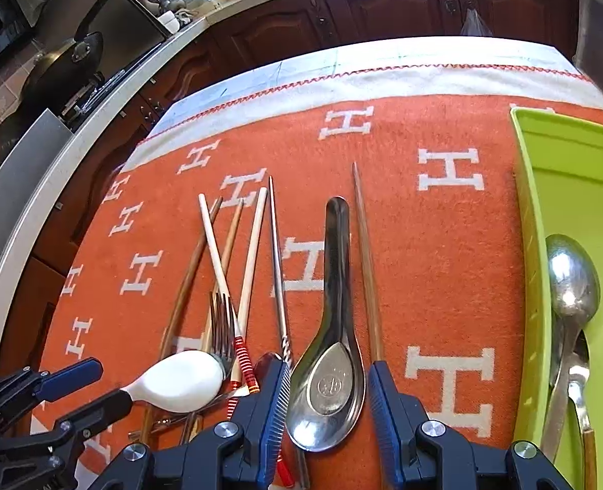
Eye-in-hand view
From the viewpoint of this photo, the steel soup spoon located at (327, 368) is 15 cm away.
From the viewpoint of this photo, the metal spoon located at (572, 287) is 11 cm away.
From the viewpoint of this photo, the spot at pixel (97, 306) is 27 cm away.
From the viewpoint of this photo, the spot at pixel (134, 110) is 55 cm away.
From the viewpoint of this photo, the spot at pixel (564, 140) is 14 cm away.
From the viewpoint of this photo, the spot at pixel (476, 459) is 6 cm away.
